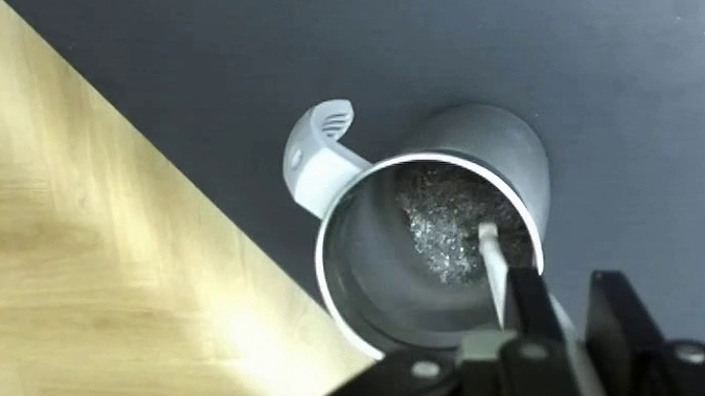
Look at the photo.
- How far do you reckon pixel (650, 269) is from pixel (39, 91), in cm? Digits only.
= 118.8
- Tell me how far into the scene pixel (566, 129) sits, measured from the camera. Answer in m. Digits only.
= 0.483
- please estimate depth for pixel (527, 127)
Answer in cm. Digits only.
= 47.5
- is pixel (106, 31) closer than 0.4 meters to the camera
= no
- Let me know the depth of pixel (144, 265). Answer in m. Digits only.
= 1.410
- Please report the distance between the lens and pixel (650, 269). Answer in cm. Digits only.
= 48.7
